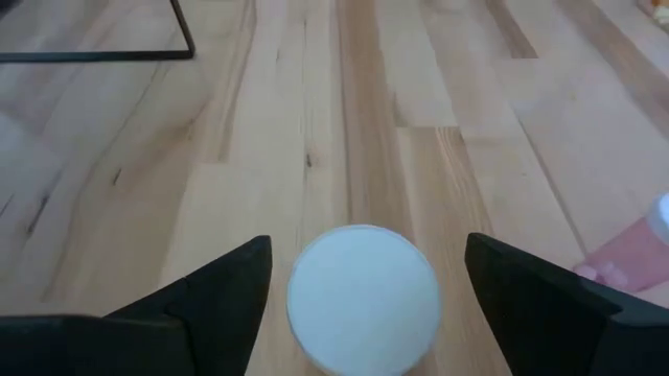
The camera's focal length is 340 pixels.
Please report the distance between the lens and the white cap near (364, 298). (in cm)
9.5 cm.

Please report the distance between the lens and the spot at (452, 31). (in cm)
30.4 cm.

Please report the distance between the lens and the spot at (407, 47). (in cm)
28.9 cm.

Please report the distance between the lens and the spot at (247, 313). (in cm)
8.5 cm.

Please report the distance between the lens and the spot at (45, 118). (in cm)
23.6 cm.

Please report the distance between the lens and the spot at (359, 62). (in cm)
27.6 cm.

